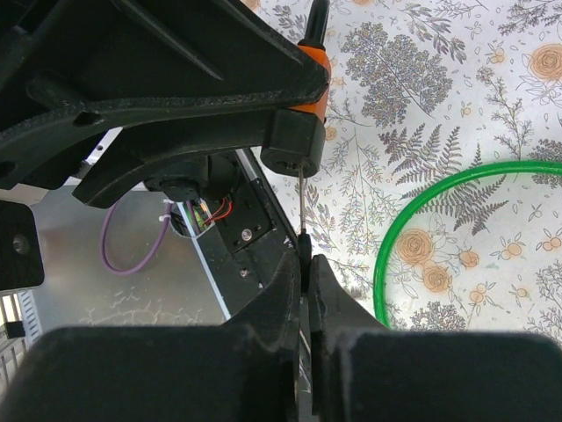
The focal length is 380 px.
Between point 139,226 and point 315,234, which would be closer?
point 315,234

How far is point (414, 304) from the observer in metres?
0.398

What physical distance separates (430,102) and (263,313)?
15.96 inches

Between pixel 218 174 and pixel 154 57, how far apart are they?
35.2 centimetres

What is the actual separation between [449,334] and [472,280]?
39.3 centimetres

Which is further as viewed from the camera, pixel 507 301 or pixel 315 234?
pixel 315 234

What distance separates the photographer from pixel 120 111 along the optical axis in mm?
127

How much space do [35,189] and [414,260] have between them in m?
0.347

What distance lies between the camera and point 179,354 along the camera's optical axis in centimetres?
3.3

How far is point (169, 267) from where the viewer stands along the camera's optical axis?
0.553 m

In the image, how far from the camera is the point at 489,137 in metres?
0.388

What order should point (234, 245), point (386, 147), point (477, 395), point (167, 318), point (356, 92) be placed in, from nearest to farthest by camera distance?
point (477, 395) → point (386, 147) → point (356, 92) → point (234, 245) → point (167, 318)

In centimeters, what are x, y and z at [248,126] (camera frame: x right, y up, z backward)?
(-1.5, 4.0, -18.0)

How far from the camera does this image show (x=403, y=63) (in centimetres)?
44.3

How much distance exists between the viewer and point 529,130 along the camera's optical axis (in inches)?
14.60

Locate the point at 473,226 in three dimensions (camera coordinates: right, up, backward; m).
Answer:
(0.202, -0.016, -0.382)

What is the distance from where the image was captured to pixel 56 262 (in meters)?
0.665

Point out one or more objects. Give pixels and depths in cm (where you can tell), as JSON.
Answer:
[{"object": "thin blade", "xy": [301, 198]}, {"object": "padlock", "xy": [293, 141], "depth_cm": 13.7}]
